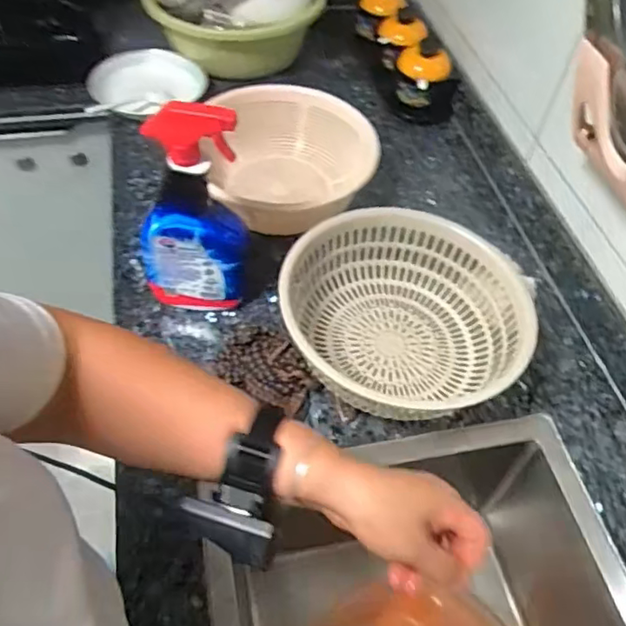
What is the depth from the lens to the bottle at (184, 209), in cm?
66.3
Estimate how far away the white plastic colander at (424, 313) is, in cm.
69.7
